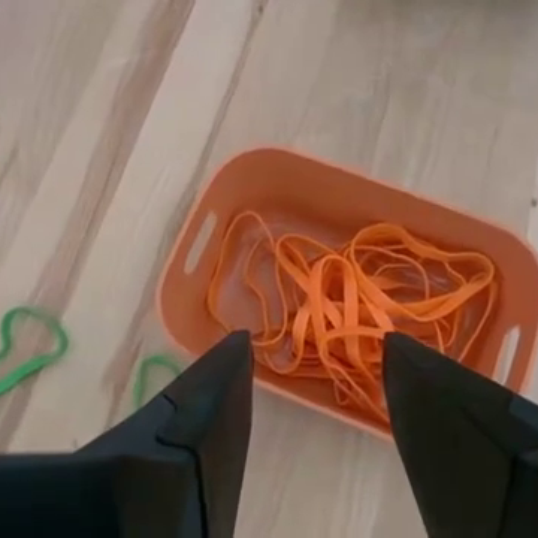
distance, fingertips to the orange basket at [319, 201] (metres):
0.144
